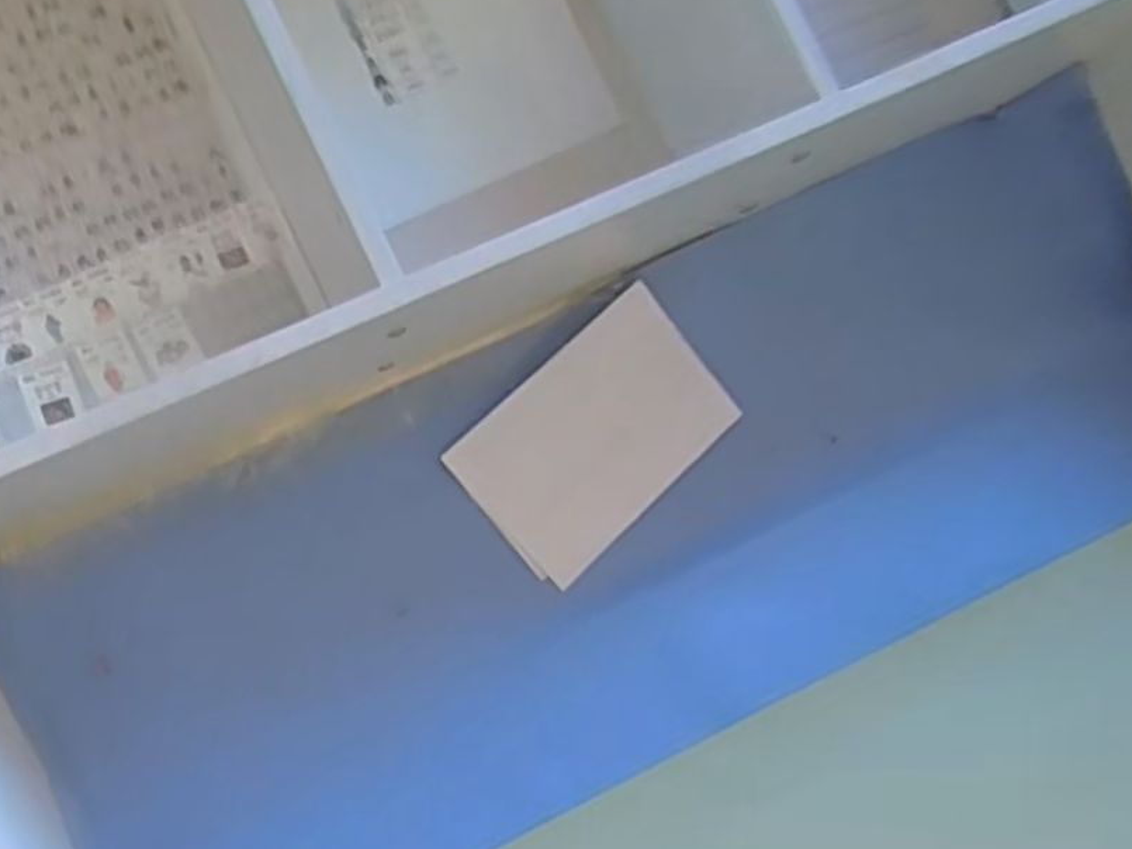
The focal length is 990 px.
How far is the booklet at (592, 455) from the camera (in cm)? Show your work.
Opposite edges: (496, 528), (695, 350)
Real size: about 16.1 cm
Apparent size = sqrt((695 - 496)^2 + (528 - 350)^2) = 267 px
Distance = focal length * real size / apparent size = 990 * 16.1 / 267 = 59.7 cm
